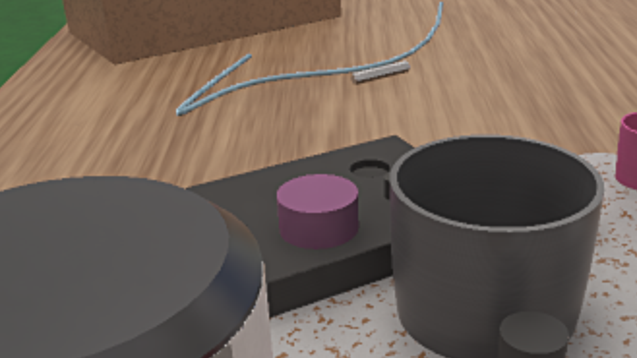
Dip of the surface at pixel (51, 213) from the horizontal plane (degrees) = 0
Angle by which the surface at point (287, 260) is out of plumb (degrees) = 90
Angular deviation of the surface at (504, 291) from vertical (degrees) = 2
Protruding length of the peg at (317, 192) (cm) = 1.7
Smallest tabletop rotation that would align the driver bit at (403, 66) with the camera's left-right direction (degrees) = 30
